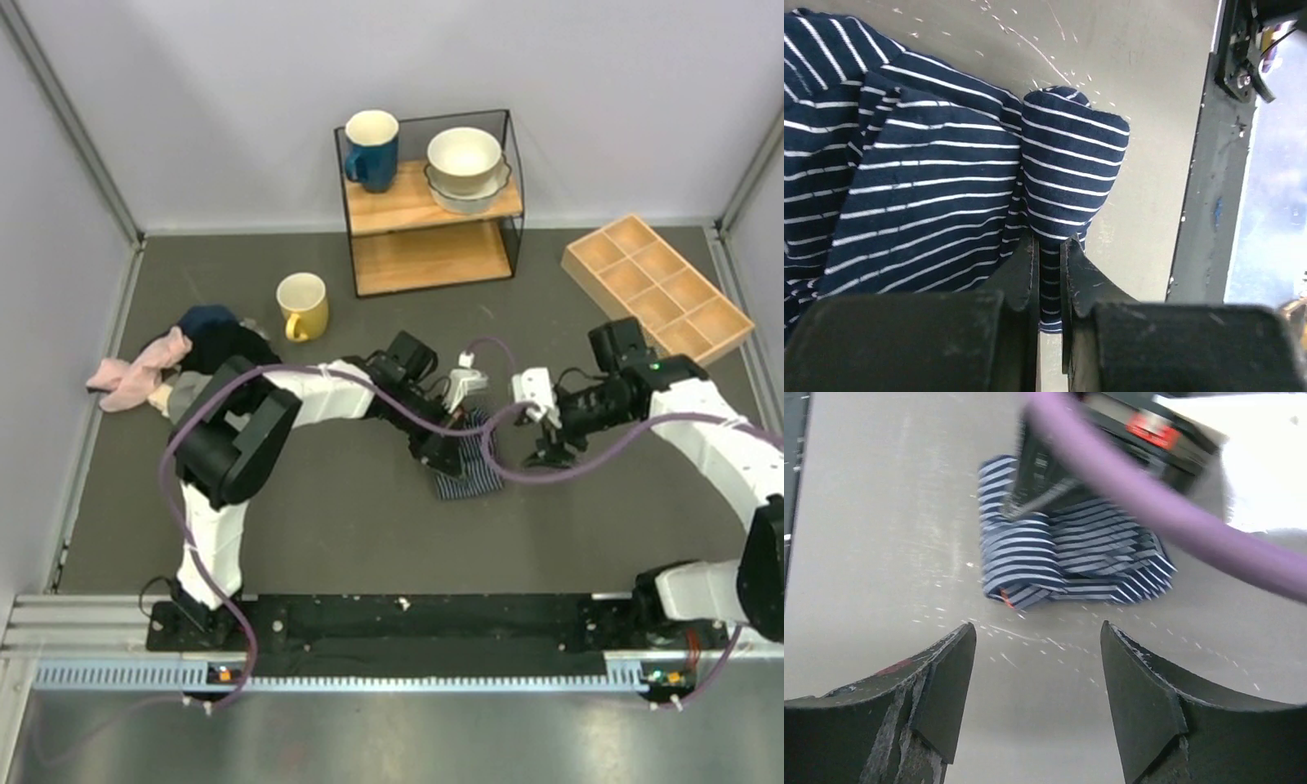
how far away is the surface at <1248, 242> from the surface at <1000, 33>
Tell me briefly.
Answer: approx 0.372 m
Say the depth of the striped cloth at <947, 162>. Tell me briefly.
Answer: Estimated at 0.109 m.
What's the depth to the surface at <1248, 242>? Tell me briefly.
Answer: That's 0.378 m.
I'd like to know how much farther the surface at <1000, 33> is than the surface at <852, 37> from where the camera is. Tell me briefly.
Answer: The surface at <1000, 33> is 0.049 m farther back.
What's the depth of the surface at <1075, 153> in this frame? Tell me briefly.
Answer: About 0.117 m.
